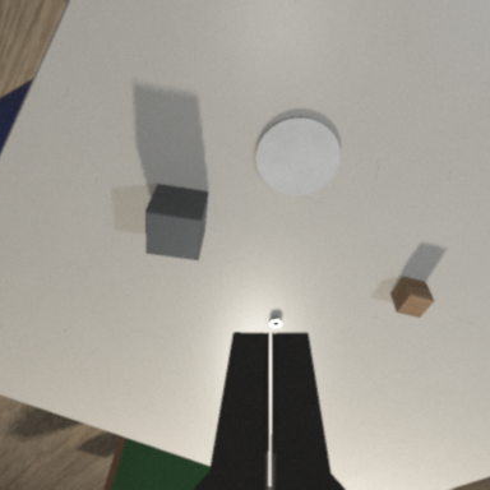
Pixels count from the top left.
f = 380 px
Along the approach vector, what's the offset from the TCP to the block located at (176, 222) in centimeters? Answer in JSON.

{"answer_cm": 24.4}

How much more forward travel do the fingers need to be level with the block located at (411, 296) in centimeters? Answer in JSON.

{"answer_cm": 26.8}

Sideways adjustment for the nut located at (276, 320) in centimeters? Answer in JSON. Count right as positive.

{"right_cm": 1.0}

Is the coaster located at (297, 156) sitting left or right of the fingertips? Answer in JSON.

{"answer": "right"}

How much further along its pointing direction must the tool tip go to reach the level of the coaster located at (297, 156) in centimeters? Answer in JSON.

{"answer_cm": 29.6}

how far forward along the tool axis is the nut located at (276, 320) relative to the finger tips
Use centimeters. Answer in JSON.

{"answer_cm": 29.4}

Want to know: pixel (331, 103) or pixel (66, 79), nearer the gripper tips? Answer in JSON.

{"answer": "pixel (331, 103)"}

